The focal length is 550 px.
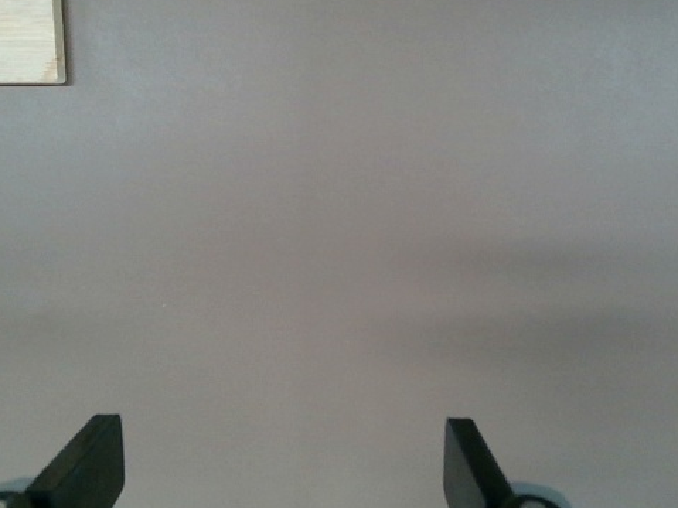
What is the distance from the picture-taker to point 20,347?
56.9cm

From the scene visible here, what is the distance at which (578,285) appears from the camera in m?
0.560

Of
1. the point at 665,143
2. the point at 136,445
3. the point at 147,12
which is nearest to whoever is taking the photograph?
the point at 147,12

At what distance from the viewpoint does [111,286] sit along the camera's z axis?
0.556m

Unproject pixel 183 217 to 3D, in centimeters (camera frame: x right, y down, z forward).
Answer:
(-15.5, -3.7, 54.1)

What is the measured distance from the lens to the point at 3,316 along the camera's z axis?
0.561 meters

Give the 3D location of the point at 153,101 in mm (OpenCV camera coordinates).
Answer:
(-178, -147, 516)

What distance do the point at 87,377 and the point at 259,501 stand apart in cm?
23.1

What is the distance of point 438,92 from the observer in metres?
0.518

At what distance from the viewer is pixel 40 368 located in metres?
0.574

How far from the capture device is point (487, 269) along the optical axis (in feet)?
1.824

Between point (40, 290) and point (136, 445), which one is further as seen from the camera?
point (136, 445)

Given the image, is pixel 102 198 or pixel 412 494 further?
pixel 412 494

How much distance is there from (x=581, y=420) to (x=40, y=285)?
0.583 m

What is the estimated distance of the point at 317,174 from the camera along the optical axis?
1.750 feet

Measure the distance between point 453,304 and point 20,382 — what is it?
1.521 ft

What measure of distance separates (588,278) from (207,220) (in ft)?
1.271

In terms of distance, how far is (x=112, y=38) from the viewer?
0.503 m

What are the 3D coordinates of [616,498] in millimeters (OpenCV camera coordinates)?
(303, 267, 612)

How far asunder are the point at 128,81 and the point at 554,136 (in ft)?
1.356

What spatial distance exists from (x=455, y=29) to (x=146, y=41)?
0.291 m

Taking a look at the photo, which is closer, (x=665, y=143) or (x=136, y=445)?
(x=665, y=143)

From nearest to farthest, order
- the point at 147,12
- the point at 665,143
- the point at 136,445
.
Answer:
the point at 147,12
the point at 665,143
the point at 136,445
